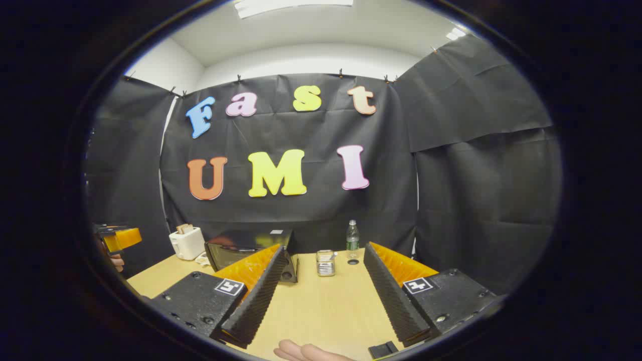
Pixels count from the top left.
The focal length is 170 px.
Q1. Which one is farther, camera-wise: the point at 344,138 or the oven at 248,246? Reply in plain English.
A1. Checking the point at 344,138 against the oven at 248,246, the farther from the camera turns out to be the point at 344,138.

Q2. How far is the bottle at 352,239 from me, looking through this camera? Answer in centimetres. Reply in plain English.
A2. The bottle at 352,239 has a depth from the camera of 71.7 centimetres.

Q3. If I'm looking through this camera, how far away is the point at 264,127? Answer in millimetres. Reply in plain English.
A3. Seen from the camera, the point at 264,127 lies at a depth of 934 millimetres.

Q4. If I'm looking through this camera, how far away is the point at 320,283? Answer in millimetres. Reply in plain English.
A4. The point at 320,283 appears at a camera distance of 519 millimetres.

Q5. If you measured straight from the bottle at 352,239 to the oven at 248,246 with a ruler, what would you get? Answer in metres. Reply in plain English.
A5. From the bottle at 352,239 to the oven at 248,246 it is 0.468 metres.

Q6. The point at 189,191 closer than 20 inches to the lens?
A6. no

